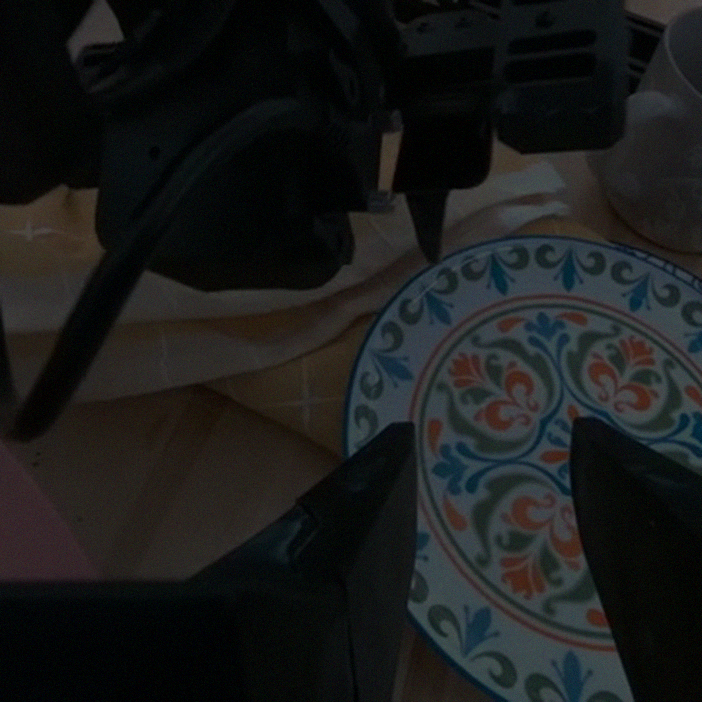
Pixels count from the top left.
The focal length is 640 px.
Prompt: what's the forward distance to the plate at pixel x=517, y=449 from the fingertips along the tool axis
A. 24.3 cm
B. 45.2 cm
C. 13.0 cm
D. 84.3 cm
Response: C. 13.0 cm

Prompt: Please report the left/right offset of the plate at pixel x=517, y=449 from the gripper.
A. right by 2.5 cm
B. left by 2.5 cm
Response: A. right by 2.5 cm

